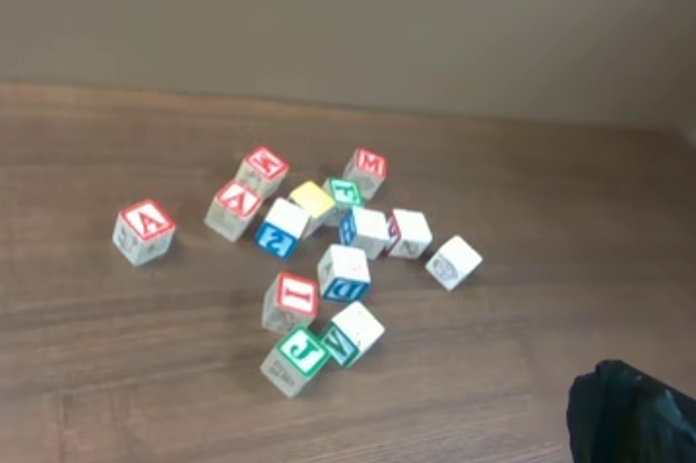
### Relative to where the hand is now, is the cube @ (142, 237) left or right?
Aligning the TCP with the cube @ (142, 237) requires a shift to the left.

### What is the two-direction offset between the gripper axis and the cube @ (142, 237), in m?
The alignment correction needed for the cube @ (142, 237) in the gripper frame is 0.097 metres left and 0.159 metres down.

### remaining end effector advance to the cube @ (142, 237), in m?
Only counting the approach direction, the cube @ (142, 237) is forward of the fingertip plane by 0.298 metres.

